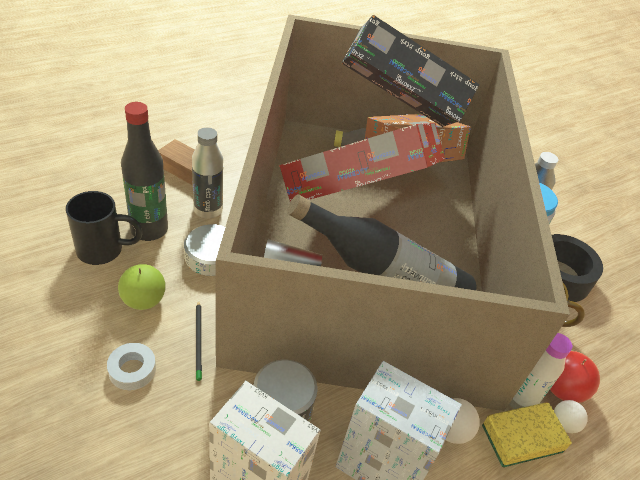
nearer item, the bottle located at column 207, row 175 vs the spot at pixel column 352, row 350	The spot at pixel column 352, row 350
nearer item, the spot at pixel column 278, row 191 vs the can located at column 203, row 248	The can located at column 203, row 248
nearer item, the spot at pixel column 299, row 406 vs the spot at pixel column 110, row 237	The spot at pixel column 299, row 406
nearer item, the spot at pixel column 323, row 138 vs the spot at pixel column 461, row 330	The spot at pixel column 461, row 330
